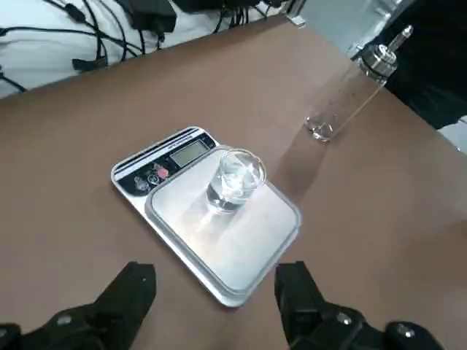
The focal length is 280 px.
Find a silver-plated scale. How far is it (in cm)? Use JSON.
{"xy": [226, 219], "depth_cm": 32.0}
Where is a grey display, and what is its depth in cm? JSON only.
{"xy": [190, 152], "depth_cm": 36.9}
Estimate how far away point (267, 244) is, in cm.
32.2
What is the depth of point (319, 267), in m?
0.37
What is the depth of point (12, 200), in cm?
27.6
